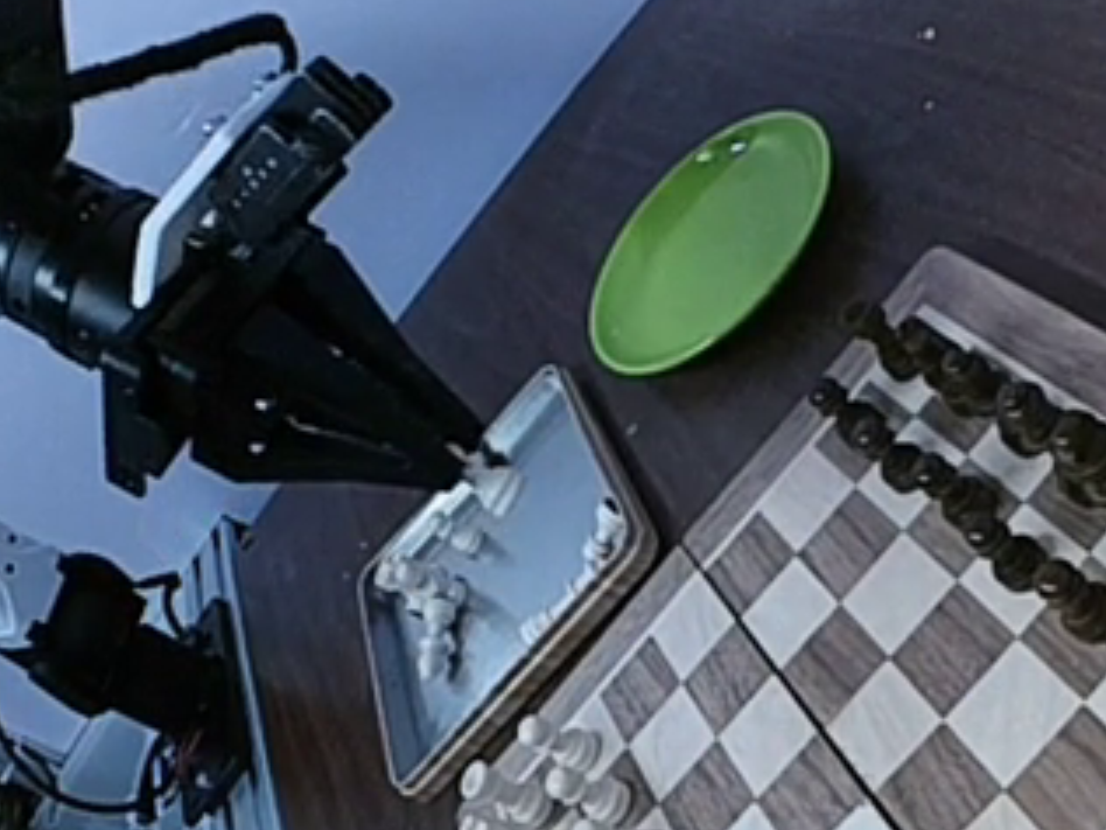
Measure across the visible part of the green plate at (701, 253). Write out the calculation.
Actual size ≈ 15.1 cm
Opposite edges: (600, 353), (822, 130)
Size in pixels = √((822 − 600)² + (353 − 130)²) = 315 px
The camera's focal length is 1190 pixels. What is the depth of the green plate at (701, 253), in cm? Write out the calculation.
Distance from the camera = focal length × actual size ÷ size in pixels = 1190 × 15.1 ÷ 315 = 57.0 cm
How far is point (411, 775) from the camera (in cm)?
50.9
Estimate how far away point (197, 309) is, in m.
0.318
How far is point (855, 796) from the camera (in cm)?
31.5
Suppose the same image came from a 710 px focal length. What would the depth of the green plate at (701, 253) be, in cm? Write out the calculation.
Distance from the camera = focal length × actual size ÷ size in pixels = 710 × 15.1 ÷ 315 = 34.0 cm
